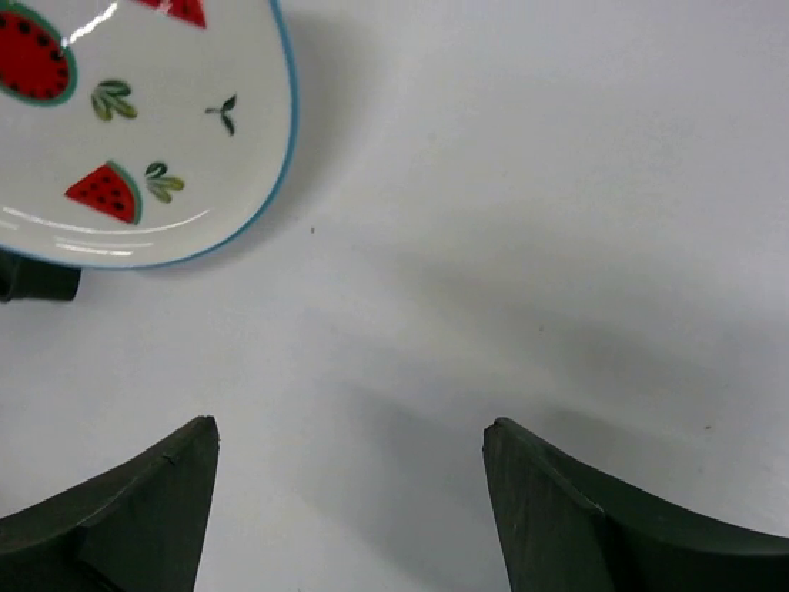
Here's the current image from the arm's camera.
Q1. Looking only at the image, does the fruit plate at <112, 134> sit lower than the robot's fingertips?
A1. no

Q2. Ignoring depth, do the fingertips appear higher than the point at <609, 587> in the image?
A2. yes

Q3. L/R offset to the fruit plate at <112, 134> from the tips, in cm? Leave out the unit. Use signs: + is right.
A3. -10.4

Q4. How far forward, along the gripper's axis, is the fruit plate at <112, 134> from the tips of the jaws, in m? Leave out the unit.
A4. 0.148

